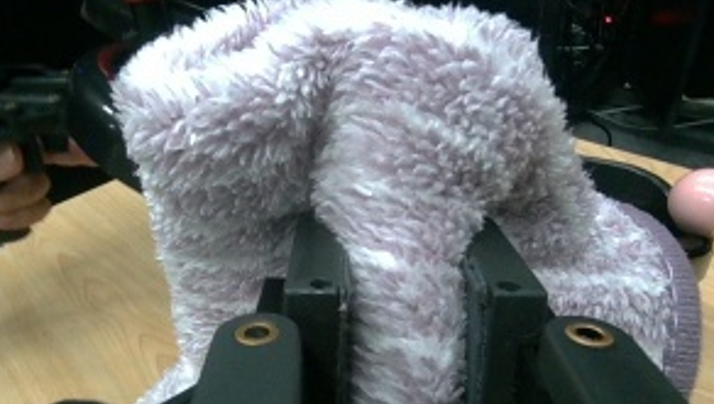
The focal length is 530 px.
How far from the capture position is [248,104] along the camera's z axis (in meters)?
0.085

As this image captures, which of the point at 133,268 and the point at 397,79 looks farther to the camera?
the point at 133,268

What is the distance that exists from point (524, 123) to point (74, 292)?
43.3cm

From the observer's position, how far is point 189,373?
10.7 cm

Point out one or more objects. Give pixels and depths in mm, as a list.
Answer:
- cloth [360, 91]: 89 mm

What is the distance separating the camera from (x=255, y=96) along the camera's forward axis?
0.085 m

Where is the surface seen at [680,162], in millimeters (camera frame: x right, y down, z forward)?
(978, -117, 1639)

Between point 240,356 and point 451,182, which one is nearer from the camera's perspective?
point 240,356

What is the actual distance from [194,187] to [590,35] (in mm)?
2064

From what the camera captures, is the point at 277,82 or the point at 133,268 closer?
the point at 277,82

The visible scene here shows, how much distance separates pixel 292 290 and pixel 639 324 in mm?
79

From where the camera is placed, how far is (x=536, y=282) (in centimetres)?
7.9

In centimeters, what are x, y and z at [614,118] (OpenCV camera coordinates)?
(91.1, -29.2, 192.2)

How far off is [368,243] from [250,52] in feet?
0.122

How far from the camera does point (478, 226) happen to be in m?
0.096

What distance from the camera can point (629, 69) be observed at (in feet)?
6.462

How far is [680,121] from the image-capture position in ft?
6.101

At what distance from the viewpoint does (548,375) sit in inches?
2.68
